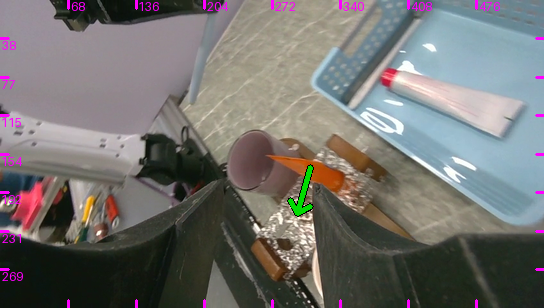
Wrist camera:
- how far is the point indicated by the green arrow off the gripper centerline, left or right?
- right 0.03 metres
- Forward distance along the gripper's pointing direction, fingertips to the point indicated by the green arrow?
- approx. 0.09 metres
